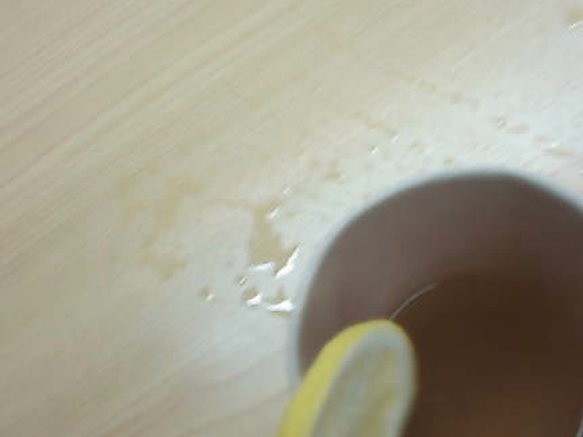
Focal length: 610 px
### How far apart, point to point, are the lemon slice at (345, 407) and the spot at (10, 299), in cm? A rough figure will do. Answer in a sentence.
The segment joining the lemon slice at (345, 407) and the spot at (10, 299) has a length of 21 cm.

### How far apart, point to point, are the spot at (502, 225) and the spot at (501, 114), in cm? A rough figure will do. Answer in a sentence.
The segment joining the spot at (502, 225) and the spot at (501, 114) has a length of 11 cm.

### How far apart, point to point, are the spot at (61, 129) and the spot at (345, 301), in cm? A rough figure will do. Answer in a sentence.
The segment joining the spot at (61, 129) and the spot at (345, 301) has a length of 21 cm.

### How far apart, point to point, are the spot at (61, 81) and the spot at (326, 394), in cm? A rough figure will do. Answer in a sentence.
The segment joining the spot at (61, 81) and the spot at (326, 394) has a length of 27 cm.

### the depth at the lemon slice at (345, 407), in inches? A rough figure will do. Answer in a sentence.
From the lens, the lemon slice at (345, 407) is about 4 in away.

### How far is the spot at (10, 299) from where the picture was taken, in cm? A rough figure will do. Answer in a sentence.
The distance from the camera to the spot at (10, 299) is 27 cm.

